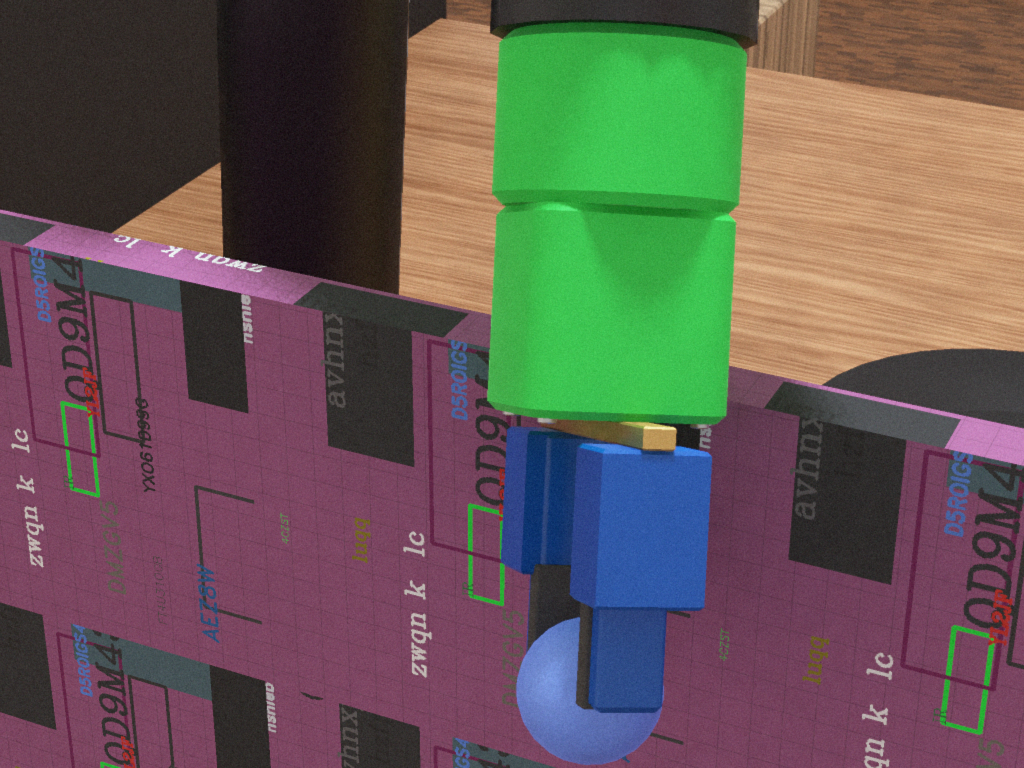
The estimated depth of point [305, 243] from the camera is 0.81 m.
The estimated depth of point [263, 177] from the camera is 0.80 m.
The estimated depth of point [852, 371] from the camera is 1.28 m.
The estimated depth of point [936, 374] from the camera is 1.29 m.
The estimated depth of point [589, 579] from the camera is 0.53 m.
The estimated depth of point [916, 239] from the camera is 1.50 m.
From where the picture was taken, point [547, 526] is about 0.59 m away.
